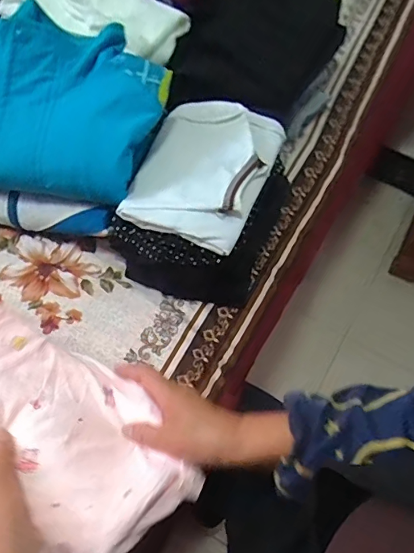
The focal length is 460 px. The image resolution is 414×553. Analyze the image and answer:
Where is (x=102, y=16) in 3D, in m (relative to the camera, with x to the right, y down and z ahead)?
(-0.148, -0.338, 0.661)

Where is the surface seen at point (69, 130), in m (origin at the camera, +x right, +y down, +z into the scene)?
(-0.160, -0.160, 0.531)

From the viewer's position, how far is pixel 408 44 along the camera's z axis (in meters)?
1.219

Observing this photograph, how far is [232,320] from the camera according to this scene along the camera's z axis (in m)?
0.571

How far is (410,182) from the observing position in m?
1.504

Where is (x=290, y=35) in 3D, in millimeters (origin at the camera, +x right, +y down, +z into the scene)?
(119, -368, 830)

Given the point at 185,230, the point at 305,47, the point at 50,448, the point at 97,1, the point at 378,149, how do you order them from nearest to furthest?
the point at 50,448 → the point at 185,230 → the point at 97,1 → the point at 305,47 → the point at 378,149

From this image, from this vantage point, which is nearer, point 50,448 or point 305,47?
point 50,448

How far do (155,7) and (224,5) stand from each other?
5.49 inches

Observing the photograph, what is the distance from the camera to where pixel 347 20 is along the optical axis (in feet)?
3.274

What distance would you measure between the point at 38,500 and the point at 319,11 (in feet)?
2.609

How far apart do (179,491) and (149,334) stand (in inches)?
8.32

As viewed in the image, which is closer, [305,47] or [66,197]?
[66,197]

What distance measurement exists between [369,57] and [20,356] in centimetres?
81.8

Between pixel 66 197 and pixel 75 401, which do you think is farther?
pixel 66 197

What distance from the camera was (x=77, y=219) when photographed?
0.571m

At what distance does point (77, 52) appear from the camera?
1.862 feet

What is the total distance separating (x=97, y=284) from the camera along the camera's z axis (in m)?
0.556

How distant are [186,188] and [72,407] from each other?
27.7 centimetres

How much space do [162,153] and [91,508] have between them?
1.398ft

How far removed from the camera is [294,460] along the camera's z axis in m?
0.367

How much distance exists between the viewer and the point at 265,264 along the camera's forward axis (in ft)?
2.109

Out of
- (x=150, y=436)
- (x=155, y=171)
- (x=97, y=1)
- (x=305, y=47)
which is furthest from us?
(x=305, y=47)
